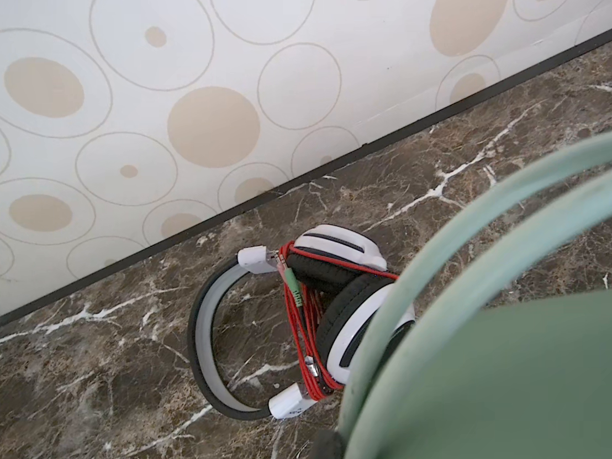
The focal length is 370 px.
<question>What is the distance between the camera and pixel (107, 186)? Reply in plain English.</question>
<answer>0.476 m.</answer>
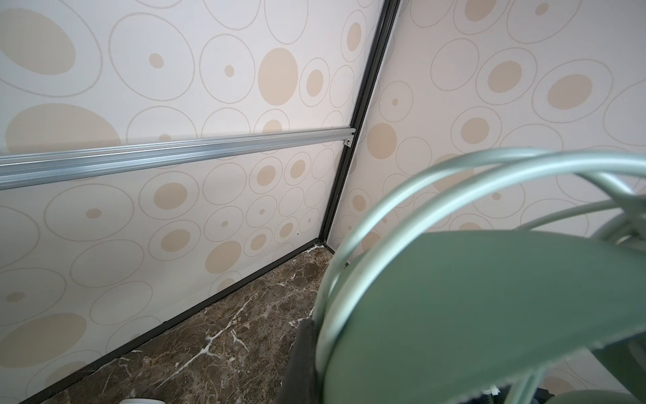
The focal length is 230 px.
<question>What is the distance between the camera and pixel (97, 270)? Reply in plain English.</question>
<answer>0.413 m.</answer>
